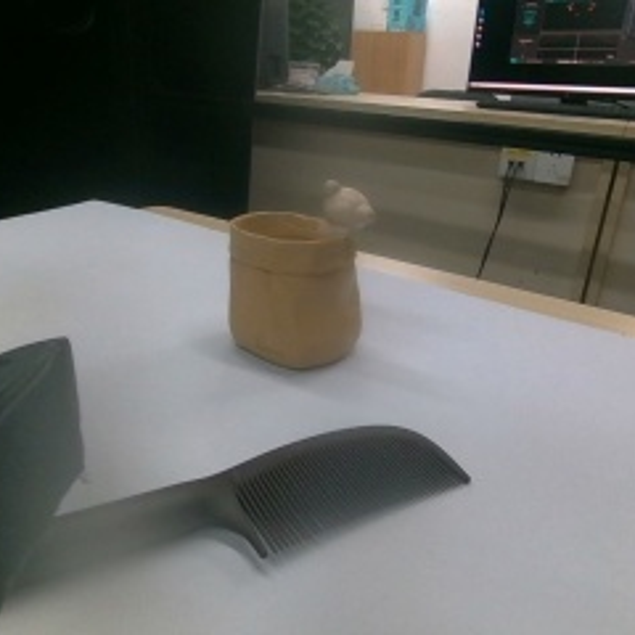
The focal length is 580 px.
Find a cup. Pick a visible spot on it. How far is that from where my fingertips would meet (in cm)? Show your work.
Where the fingertips would meet: pixel (354, 350), depth ≈ 11.2 cm
Cup: pixel (295, 289), depth ≈ 32.3 cm
Ahead = object depth − fingertip depth = 32.3 − 11.2 = 21.1 cm
Right of the fingertips ≈ -1.6 cm
Down from the fingertips ≈ -2.1 cm
Total distance = √(ahead² + right² + down²) = √(21.1² + (-1.6)² + (-2.1)²) = 21.3 cm
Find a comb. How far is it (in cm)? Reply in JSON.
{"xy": [279, 504], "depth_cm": 23.1}
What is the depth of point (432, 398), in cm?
31.8
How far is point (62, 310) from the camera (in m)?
0.41
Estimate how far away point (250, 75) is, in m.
1.38
